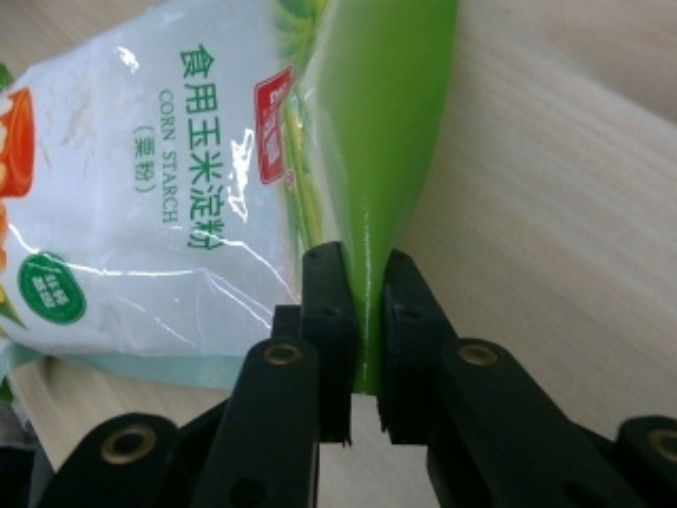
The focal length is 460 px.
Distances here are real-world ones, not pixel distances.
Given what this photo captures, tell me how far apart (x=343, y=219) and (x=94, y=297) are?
97 mm

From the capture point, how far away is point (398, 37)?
0.337 feet

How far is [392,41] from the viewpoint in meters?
0.102

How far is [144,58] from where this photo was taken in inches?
5.56

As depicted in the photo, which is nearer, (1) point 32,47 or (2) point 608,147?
(2) point 608,147

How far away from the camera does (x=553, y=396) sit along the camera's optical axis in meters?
0.126

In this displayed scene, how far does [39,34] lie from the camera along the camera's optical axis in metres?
0.254

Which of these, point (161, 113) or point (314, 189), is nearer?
point (314, 189)

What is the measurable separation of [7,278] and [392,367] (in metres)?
0.143

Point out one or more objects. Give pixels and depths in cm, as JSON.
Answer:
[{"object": "corn starch bag", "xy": [127, 200], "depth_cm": 13.6}]

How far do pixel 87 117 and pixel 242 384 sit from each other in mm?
126

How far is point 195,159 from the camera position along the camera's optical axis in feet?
0.432

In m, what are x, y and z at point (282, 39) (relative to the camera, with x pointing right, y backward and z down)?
(-0.016, -0.129, -0.061)

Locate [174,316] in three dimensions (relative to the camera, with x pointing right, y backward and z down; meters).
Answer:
(-0.049, -0.135, 0.019)

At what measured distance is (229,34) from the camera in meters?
0.135

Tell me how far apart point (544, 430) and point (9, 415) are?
288 millimetres

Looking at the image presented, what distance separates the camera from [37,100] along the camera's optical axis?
15.6cm
